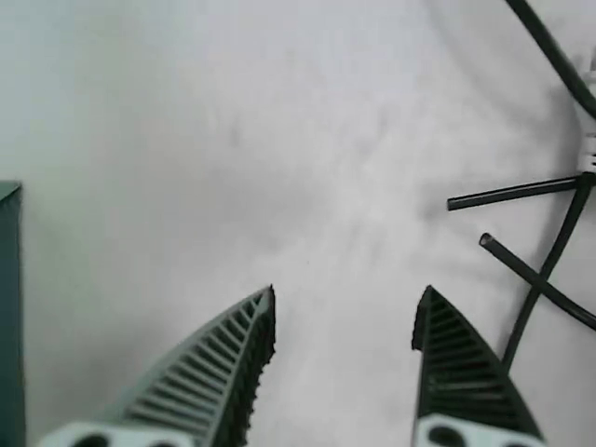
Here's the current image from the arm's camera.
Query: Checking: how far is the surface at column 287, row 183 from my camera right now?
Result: 16.8 cm
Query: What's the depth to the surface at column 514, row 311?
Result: 16.2 cm
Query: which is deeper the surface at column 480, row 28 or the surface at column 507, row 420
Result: the surface at column 480, row 28
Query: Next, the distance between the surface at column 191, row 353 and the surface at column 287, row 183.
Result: 8.6 cm
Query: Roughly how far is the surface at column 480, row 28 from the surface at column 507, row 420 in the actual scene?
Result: 13.8 cm
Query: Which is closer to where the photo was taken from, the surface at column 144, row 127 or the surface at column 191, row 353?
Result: the surface at column 191, row 353
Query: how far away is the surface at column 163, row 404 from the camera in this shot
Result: 8.5 cm
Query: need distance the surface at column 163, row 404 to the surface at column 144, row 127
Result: 12.0 cm
